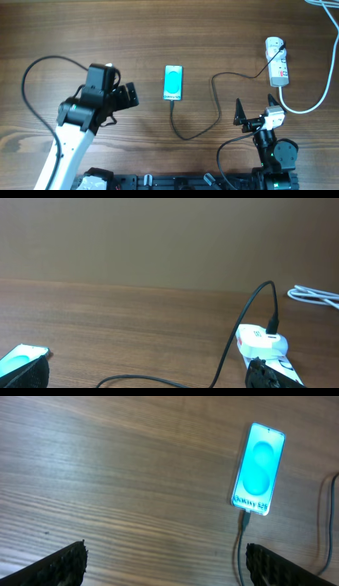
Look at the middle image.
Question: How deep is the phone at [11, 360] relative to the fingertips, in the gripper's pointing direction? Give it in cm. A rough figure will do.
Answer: 19 centimeters

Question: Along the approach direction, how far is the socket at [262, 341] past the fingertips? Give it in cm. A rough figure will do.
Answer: 19 centimeters

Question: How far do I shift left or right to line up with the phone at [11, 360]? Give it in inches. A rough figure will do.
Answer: 9 inches to the left

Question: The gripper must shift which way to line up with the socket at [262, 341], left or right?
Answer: right

